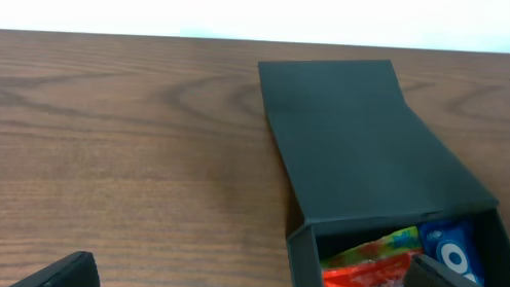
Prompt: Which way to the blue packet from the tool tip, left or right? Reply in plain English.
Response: It's right for the blue packet.

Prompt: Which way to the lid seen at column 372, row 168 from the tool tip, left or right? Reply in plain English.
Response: It's right for the lid seen at column 372, row 168.

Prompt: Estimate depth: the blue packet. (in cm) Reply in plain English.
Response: Approximately 34.4 centimeters.

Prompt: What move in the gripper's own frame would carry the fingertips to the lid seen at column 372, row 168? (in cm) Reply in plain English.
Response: Move 13.3 centimeters right, 9.9 centimeters down and 24.1 centimeters forward.

